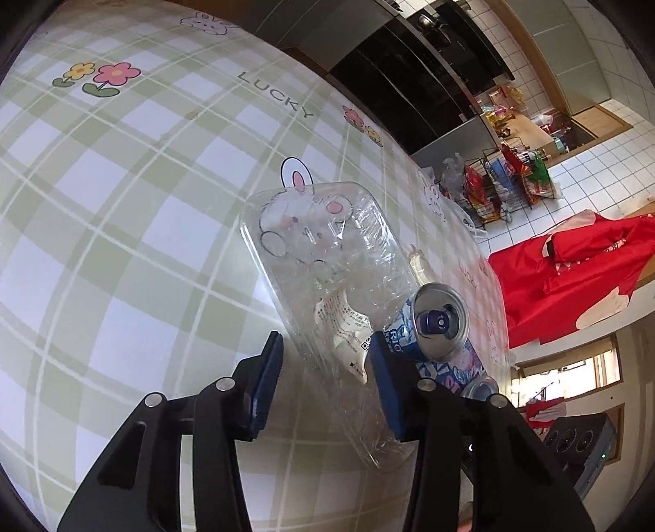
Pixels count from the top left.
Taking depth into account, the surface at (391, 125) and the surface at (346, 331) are 1940mm apart.
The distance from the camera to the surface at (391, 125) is 1636mm.
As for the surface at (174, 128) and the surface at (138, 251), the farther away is the surface at (174, 128).
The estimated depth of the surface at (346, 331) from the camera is 155mm.
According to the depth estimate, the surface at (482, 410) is 62mm from the camera.
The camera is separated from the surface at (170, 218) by 110mm.
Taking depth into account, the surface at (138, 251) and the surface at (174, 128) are 90mm apart.
